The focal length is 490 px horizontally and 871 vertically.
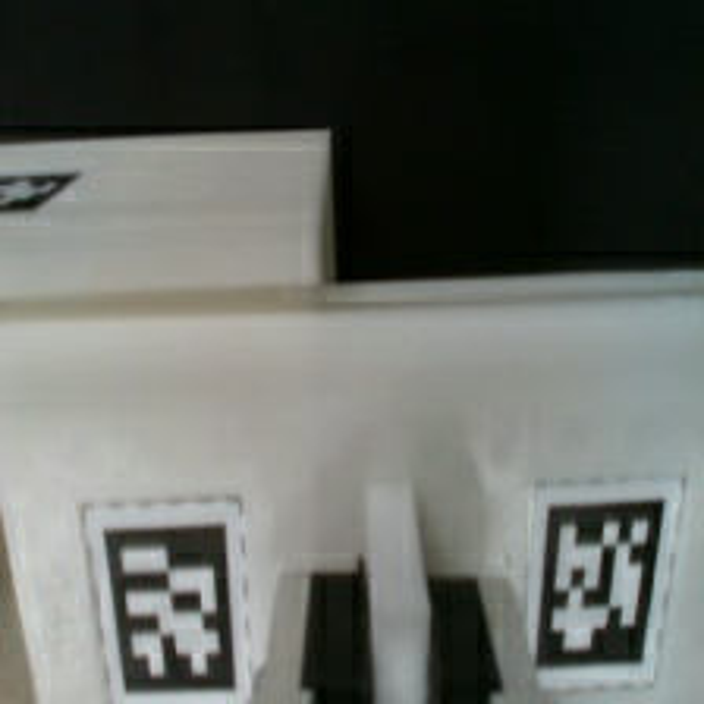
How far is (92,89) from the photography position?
0.404ft

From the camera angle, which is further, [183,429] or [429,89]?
[429,89]

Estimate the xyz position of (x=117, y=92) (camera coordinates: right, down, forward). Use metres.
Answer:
(-0.059, -0.035, 0.123)

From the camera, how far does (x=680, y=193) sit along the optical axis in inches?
5.16

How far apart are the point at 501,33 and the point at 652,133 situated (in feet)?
0.139

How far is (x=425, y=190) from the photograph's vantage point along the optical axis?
0.427ft

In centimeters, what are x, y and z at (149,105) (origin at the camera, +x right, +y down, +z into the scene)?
(-5.2, -3.4, 12.4)

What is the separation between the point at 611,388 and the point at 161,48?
11.1 centimetres

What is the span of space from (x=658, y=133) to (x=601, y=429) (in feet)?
0.176

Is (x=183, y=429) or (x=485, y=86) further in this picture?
(x=485, y=86)

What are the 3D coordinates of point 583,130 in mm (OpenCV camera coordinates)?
(58, -31, 127)

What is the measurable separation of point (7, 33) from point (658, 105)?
0.530 ft

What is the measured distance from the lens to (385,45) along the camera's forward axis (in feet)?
0.401

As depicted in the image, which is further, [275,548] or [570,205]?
[570,205]

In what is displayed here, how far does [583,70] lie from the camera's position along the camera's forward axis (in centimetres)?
12.4

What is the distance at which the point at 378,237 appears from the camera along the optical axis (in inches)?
5.22

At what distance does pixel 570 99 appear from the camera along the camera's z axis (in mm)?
126

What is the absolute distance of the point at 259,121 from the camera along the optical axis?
12.6 centimetres

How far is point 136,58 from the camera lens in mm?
122

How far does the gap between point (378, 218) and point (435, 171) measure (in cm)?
1.6

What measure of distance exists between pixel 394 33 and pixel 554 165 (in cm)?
4.6
